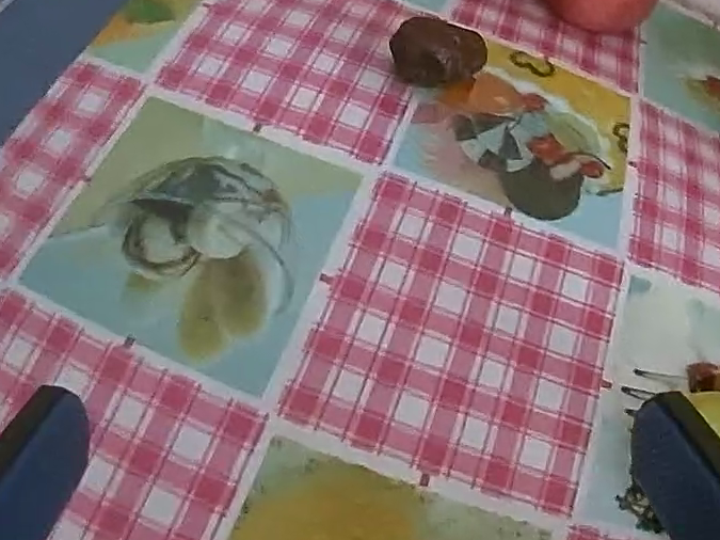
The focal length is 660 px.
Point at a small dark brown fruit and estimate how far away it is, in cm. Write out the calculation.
Position in the image: (435, 52)
Edge pixels: (437, 18), (437, 85)
Size in the image = 85 − 18 = 67 px
Physical size ≈ 3.4 cm
Depth = focal length × physical size / size in the image = 660 × 3.4 / 67 = 33.5 cm
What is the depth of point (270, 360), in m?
0.25
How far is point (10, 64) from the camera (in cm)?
31.2
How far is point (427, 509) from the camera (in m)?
0.22
